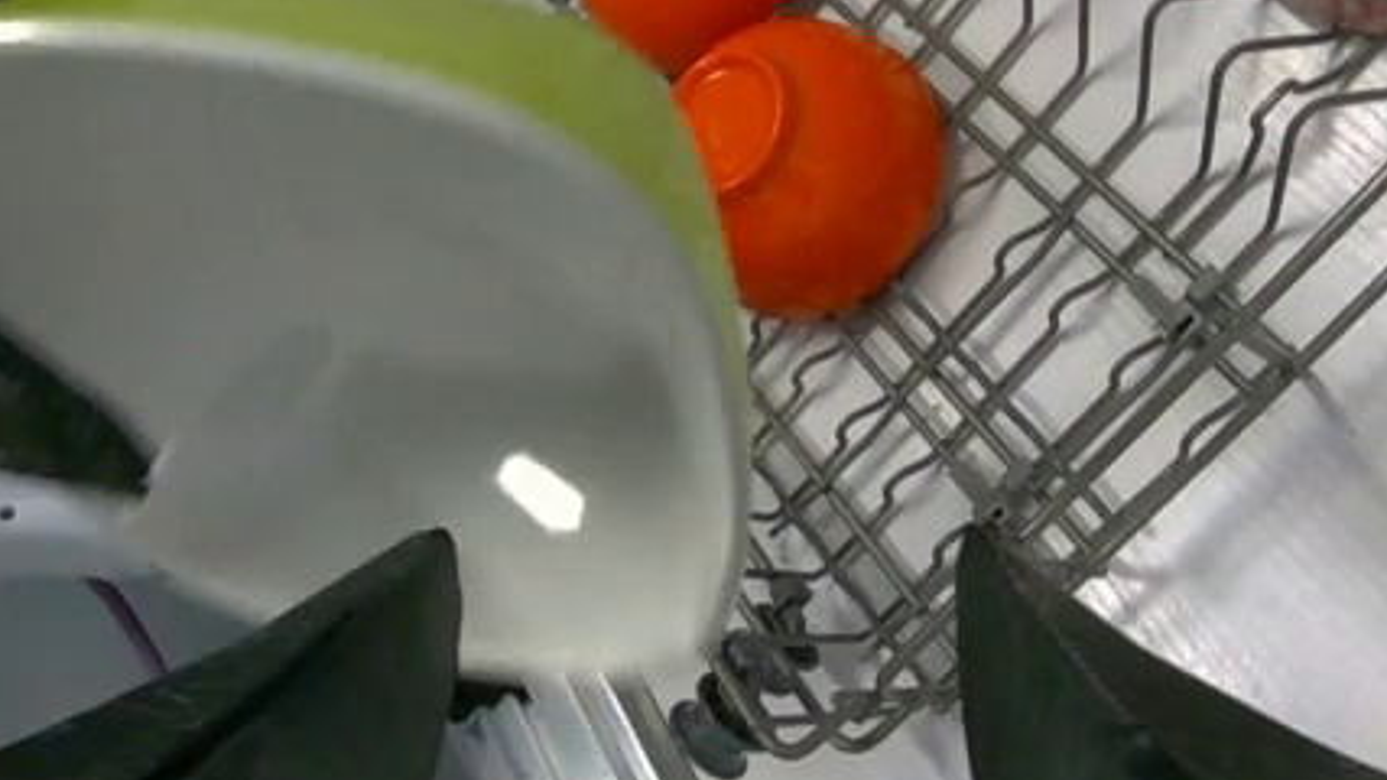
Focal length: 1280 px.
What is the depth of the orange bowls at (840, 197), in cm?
44.1
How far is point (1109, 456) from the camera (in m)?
0.404
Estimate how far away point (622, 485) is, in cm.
14.8
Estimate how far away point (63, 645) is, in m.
0.784
